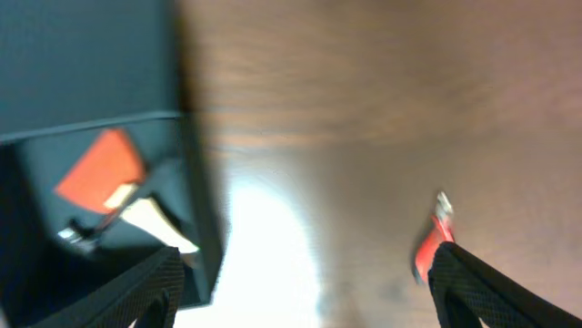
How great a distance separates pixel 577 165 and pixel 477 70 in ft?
0.570

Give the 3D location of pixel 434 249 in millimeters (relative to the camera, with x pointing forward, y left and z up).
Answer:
(366, -182, -108)

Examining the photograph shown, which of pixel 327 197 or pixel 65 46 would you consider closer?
pixel 65 46

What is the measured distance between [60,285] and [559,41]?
2.048 feet

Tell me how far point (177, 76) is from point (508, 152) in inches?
15.19

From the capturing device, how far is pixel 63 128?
245mm

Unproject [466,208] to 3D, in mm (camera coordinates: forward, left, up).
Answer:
(356, -216, -55)

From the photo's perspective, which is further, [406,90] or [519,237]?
[519,237]

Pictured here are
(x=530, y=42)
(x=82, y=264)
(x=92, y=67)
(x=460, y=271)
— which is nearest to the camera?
(x=460, y=271)

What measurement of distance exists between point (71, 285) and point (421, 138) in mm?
445

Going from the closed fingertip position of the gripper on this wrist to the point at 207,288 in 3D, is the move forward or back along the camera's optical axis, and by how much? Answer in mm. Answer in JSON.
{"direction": "forward", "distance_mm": 190}

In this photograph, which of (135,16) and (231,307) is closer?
(135,16)

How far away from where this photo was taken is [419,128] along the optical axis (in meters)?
0.333

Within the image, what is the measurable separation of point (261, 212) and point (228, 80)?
15.4 cm

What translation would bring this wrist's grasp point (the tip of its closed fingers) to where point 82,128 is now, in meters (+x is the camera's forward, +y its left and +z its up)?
(0.150, 0.172, 0.064)

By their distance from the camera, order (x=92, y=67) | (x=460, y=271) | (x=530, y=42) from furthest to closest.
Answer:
(x=530, y=42), (x=92, y=67), (x=460, y=271)

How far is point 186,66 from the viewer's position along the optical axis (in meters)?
0.312

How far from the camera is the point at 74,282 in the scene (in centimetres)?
35.1

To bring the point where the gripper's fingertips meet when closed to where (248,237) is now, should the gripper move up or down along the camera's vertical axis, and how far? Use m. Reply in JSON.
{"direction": "down", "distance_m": 0.055}

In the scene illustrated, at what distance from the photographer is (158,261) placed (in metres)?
0.079

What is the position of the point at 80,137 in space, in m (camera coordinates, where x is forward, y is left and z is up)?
(0.322, 0.229, 0.028)

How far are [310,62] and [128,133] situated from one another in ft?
0.698

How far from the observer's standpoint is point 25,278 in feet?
1.004

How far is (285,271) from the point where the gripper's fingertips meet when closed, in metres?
0.290

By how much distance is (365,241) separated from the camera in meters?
0.361

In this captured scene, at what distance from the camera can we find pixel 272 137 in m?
0.331

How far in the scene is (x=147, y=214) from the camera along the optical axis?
32.9 cm
